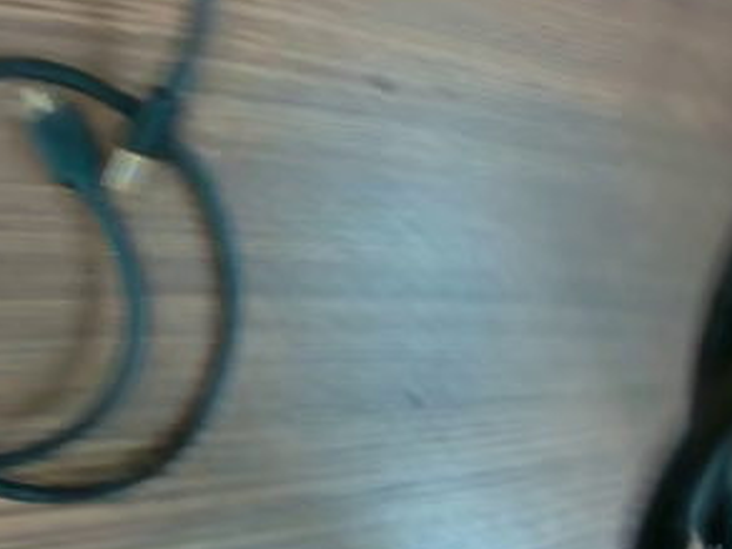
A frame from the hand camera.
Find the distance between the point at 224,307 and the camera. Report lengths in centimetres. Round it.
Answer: The point at 224,307 sits about 27 cm away.
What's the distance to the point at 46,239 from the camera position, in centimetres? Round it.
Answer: The camera is 23 cm from the point at 46,239.
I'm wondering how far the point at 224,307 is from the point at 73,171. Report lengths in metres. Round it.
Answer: Estimated: 0.07 m.
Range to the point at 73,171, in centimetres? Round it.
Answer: About 23 cm from the camera.
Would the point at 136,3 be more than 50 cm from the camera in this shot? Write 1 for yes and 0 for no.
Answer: 0
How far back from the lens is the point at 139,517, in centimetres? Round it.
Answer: The depth is 27 cm.
